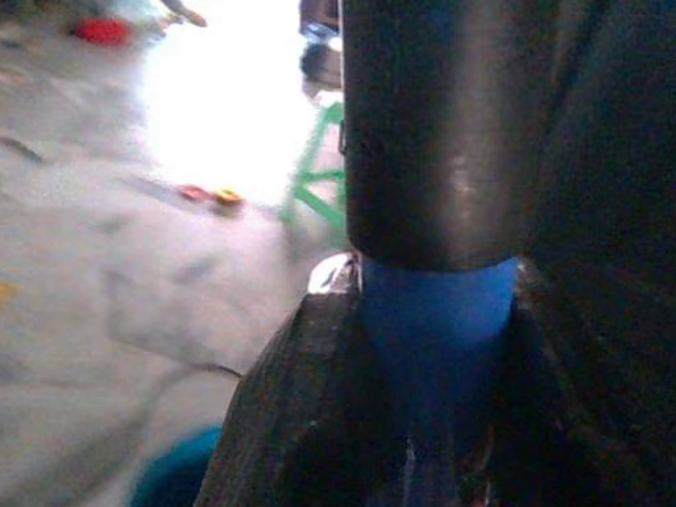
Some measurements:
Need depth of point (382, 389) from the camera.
2.9 inches.

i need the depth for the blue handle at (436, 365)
2.7 inches.

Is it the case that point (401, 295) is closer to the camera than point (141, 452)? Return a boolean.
True

